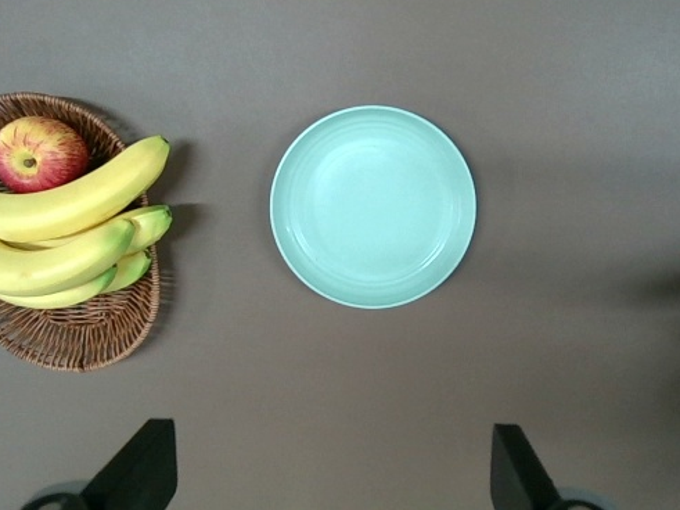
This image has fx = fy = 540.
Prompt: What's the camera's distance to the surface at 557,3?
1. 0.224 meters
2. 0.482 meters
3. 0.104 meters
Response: 2

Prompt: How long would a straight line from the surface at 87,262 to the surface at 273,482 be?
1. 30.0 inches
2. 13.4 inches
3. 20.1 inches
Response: 2

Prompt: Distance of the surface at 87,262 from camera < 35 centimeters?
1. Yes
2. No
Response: 2

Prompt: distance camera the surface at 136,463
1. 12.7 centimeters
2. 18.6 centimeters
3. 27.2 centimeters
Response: 1

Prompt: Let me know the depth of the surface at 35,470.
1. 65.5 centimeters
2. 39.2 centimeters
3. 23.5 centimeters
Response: 1

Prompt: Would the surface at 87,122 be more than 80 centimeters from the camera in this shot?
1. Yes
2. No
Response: 2

